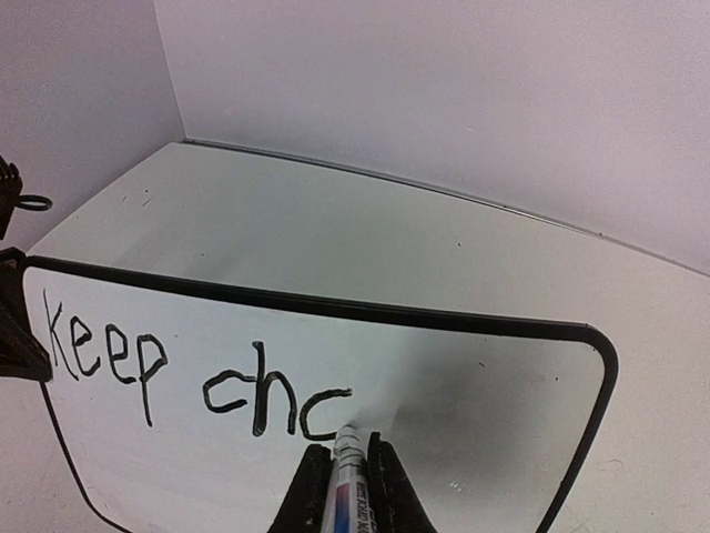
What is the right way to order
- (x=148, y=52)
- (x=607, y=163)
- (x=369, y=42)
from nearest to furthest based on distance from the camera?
(x=607, y=163), (x=369, y=42), (x=148, y=52)

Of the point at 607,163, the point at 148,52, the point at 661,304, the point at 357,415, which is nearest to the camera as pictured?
the point at 357,415

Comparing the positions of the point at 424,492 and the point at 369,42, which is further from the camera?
the point at 369,42

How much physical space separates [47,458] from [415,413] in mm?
372

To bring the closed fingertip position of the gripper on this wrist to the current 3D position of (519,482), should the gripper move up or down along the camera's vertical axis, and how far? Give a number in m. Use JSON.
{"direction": "down", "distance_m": 0.038}

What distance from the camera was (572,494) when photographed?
0.232 metres

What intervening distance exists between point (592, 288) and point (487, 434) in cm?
35.1

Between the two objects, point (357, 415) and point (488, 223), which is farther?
point (488, 223)

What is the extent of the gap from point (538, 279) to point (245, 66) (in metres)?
0.575

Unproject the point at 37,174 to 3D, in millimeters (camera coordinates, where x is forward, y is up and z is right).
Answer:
(502, 163, -539)

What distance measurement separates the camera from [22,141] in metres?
0.456

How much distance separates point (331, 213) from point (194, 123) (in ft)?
1.506

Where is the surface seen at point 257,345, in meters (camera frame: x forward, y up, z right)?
(0.139, -0.029, -0.033)

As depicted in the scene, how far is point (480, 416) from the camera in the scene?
12.8 centimetres

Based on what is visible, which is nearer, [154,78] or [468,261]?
[468,261]

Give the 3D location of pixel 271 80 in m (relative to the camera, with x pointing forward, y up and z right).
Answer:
(0.591, 0.320, -0.129)

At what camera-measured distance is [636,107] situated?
34.7cm

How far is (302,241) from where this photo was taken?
1.556 feet

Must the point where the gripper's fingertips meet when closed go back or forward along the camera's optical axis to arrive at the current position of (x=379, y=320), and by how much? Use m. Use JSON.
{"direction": "forward", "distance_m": 0.033}

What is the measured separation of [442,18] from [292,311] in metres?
0.452

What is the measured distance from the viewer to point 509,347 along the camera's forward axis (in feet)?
0.393

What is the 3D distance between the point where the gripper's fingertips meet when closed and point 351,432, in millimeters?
47

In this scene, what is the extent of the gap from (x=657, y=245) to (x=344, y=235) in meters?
0.461

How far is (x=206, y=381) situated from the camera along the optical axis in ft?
0.488

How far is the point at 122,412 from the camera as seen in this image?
0.552 ft

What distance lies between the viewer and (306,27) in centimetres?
49.7

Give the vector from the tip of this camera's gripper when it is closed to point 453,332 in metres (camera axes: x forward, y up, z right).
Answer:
(0.028, 0.030, 0.033)
